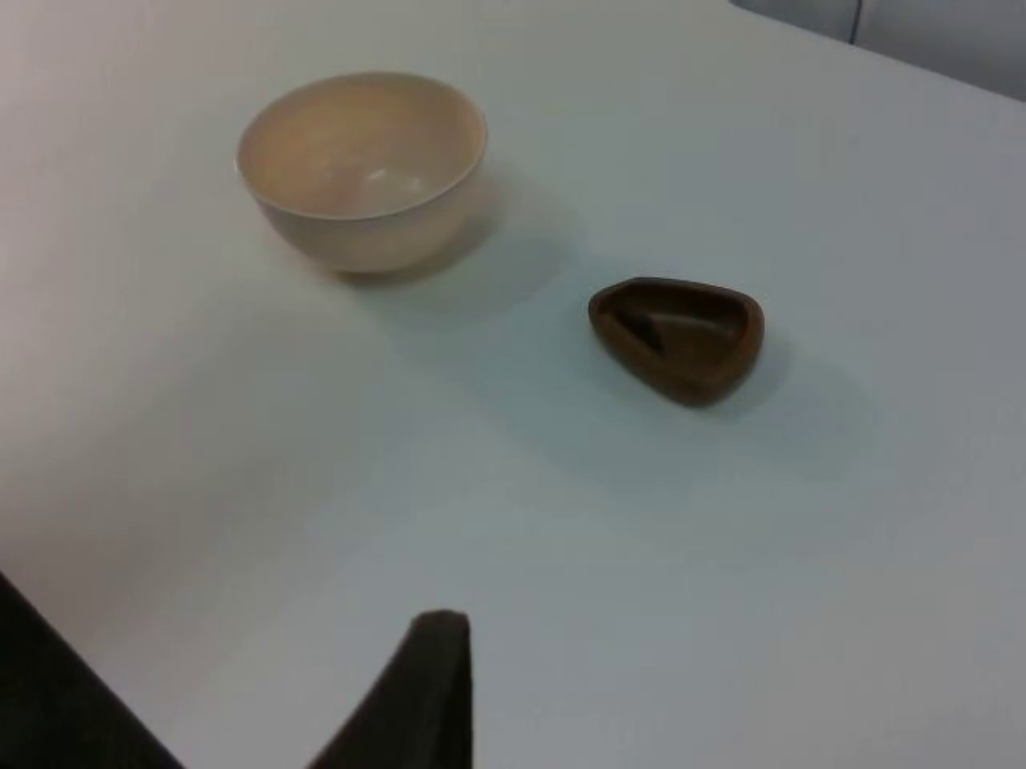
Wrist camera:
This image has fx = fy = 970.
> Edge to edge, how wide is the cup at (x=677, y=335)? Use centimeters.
9.1 centimeters
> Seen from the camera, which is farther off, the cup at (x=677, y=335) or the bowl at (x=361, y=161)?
The bowl is the more distant one.
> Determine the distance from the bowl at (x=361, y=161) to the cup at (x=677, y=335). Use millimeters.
245 millimeters or so.
